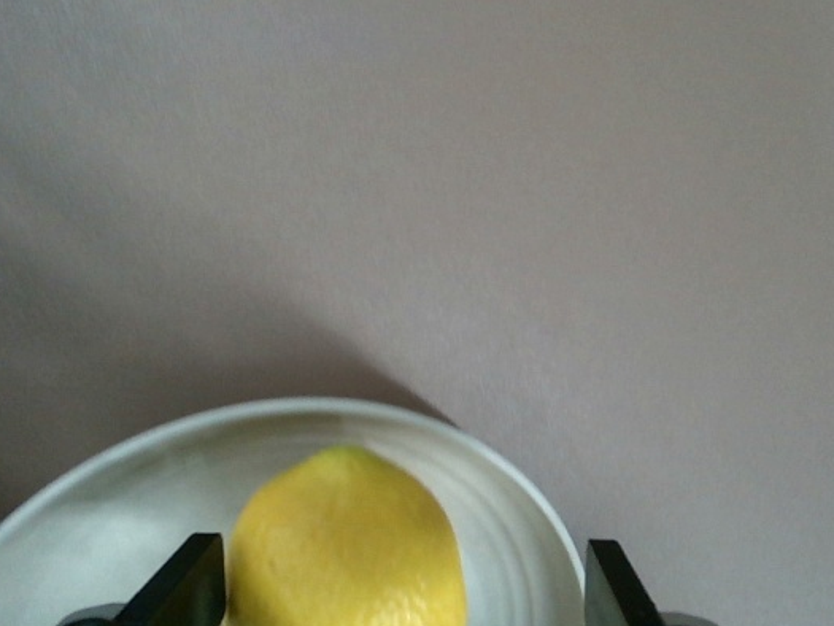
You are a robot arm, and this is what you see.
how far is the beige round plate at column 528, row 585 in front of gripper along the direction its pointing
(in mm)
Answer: 38
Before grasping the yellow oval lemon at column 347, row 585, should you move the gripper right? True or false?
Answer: false
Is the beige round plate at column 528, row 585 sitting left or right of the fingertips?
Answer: right
